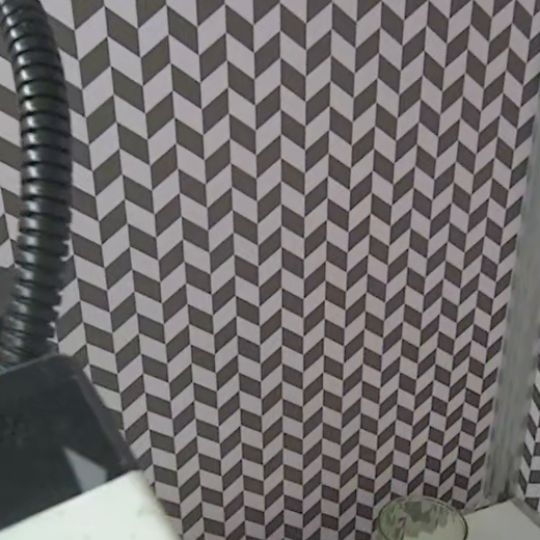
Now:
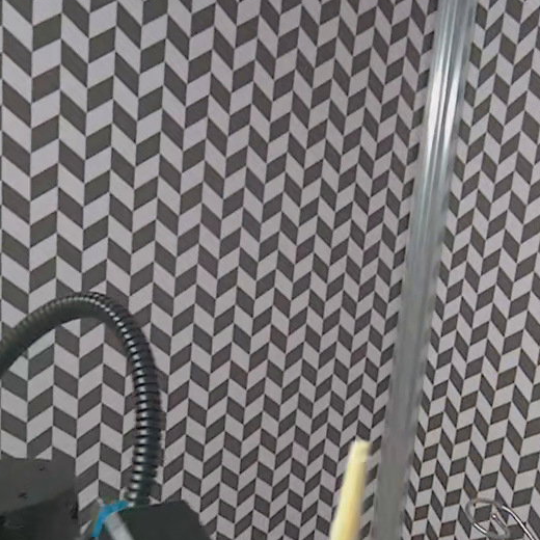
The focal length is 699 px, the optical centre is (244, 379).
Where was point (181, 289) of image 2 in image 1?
[258, 68]
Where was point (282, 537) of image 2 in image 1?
[396, 358]
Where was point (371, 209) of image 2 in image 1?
out of view
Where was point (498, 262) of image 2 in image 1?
out of view
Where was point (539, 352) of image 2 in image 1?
out of view
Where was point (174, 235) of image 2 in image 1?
out of view
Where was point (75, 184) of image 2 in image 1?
out of view
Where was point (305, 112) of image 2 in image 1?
out of view
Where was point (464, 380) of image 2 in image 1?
out of view
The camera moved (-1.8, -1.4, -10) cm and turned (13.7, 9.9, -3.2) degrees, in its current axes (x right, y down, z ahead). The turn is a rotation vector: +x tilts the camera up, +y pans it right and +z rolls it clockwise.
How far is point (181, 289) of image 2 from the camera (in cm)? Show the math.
Same point in image 1: (258, 68)
Lens distortion: small, but non-square pixels can throw off triangulation
Estimated depth: about 72.1 cm
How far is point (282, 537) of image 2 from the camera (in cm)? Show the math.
Same point in image 1: (396, 358)
Lens distortion: small, but non-square pixels can throw off triangulation
Estimated depth: about 86.7 cm
